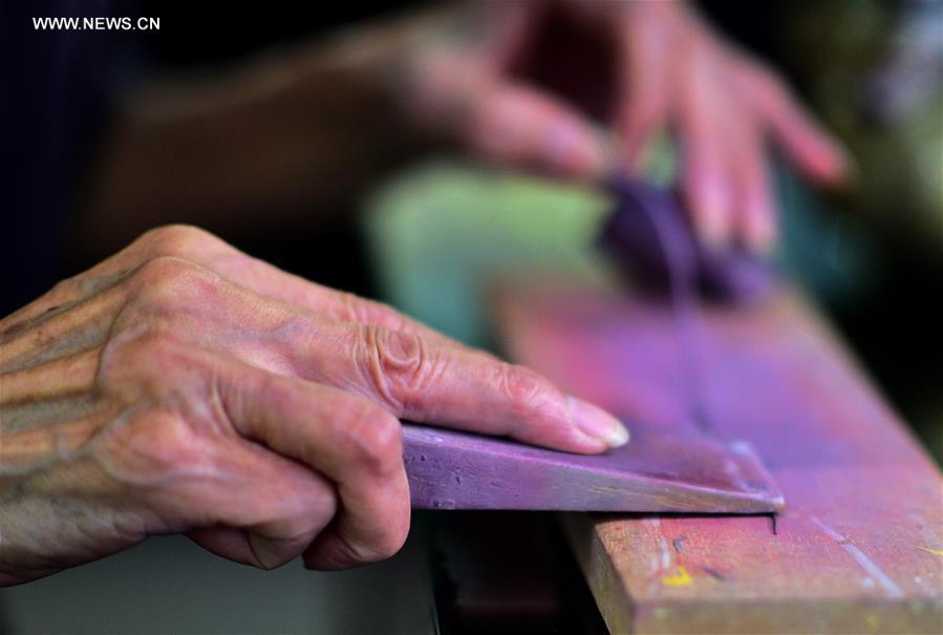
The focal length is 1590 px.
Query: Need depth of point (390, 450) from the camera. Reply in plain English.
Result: Roughly 32.4 centimeters from the viewpoint.
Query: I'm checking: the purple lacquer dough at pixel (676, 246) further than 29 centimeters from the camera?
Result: Yes
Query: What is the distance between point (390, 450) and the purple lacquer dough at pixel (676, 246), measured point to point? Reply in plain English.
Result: Looks like 18.9 centimeters.
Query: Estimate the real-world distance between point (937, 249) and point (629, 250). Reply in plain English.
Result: About 11.6 centimeters, straight-line.
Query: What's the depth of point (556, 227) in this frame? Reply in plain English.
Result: 58.1 centimeters, roughly.
